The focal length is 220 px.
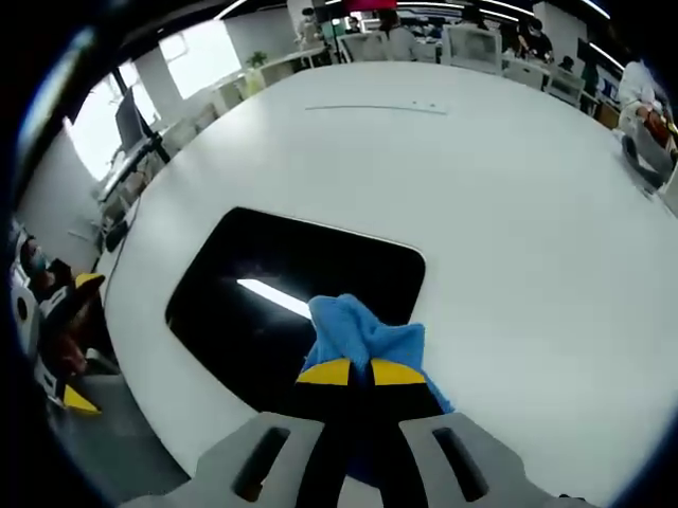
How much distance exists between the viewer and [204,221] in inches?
9.75

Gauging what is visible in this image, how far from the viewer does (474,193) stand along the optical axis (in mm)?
193

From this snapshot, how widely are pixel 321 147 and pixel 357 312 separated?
248mm

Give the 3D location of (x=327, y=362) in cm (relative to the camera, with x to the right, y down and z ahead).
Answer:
(-1.2, 5.1, 9.9)

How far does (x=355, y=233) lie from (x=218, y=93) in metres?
5.01

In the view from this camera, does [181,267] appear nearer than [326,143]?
Yes

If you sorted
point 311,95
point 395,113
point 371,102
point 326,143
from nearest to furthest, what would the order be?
point 326,143, point 395,113, point 371,102, point 311,95

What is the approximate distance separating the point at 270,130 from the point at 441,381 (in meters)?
0.46

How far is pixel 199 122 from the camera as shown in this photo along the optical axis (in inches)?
125.56

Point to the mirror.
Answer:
(265,270)

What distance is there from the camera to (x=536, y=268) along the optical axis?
0.462 ft

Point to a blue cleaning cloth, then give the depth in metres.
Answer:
(366,333), 0.114 metres

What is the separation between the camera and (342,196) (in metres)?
0.22

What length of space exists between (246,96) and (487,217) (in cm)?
509.6

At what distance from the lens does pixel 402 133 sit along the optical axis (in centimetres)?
26.9

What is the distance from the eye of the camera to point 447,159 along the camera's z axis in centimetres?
22.6

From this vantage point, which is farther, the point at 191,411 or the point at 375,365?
the point at 191,411

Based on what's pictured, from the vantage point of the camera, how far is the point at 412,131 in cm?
27.0

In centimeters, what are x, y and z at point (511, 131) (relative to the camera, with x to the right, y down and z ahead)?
(26.2, -20.8, 25.2)
